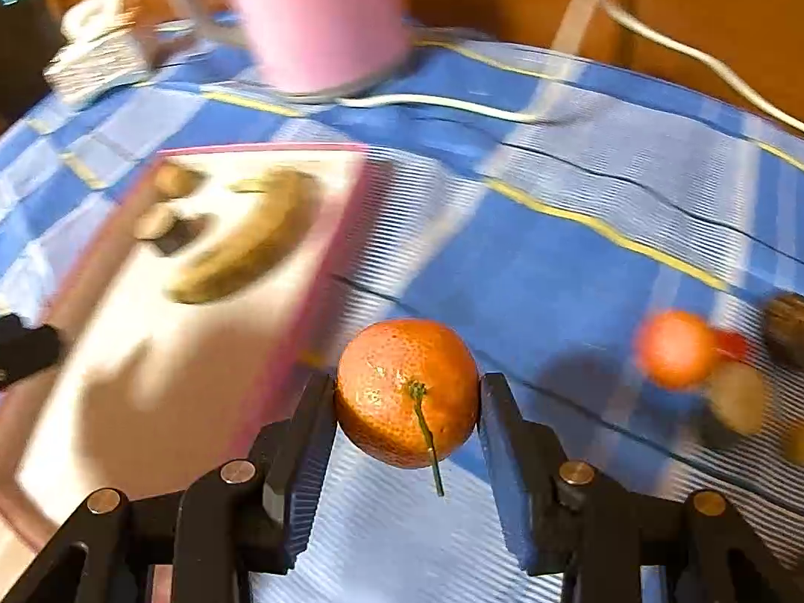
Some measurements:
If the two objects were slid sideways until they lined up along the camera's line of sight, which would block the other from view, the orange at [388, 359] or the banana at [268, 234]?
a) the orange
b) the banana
a

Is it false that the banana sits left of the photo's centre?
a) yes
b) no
b

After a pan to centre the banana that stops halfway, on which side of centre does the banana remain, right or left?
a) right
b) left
b

